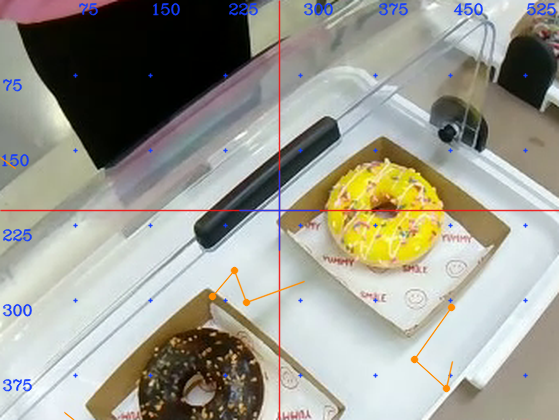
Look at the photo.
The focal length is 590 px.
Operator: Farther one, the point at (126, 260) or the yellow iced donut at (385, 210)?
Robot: the yellow iced donut at (385, 210)
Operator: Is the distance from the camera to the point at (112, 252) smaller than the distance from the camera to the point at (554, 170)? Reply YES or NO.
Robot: YES
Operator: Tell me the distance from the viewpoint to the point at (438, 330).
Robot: roughly 43.1 centimeters
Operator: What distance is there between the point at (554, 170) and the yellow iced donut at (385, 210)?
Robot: roughly 18.2 centimeters
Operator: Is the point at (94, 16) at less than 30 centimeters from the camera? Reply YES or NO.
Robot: NO
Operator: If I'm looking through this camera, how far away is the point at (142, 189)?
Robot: roughly 31.5 centimeters
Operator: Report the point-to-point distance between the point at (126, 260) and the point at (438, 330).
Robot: roughly 25.6 centimeters
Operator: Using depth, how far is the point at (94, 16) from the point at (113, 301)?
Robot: roughly 50.2 centimeters
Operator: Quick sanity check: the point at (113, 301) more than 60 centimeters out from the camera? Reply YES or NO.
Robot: NO
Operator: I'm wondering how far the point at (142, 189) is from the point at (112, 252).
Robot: roughly 4.3 centimeters
